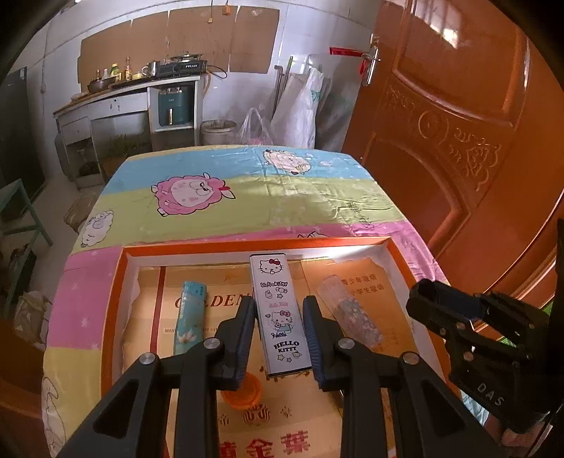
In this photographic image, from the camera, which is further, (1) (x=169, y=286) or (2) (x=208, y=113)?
(2) (x=208, y=113)

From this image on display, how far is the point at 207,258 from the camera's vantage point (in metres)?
0.206

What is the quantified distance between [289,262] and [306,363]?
13.9 centimetres

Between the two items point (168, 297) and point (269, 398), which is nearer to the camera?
point (269, 398)

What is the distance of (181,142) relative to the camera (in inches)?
51.88

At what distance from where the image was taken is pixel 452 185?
0.424 meters

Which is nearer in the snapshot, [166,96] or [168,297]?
[168,297]

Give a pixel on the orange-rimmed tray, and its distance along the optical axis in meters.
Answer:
[116, 303], 0.145 meters

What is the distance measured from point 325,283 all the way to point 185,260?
13.9 centimetres

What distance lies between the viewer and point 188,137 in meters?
1.310

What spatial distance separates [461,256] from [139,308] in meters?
0.659

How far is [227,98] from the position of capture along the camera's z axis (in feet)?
4.722

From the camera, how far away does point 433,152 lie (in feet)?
1.503

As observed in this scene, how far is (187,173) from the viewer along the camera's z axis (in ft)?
1.091

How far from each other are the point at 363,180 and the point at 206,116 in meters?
1.638

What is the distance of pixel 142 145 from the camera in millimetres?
1259

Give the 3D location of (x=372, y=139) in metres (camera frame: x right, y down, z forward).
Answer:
(0.356, -0.411, 0.705)

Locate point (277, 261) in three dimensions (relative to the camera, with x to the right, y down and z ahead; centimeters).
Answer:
(-0.2, 1.0, 14.1)
